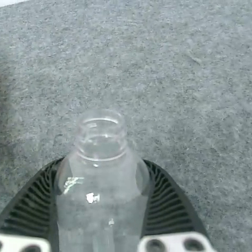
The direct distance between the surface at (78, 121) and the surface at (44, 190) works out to sixteen centimetres.
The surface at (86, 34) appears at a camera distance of thirty-three centimetres.
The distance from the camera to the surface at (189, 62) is twenty-nine centimetres.
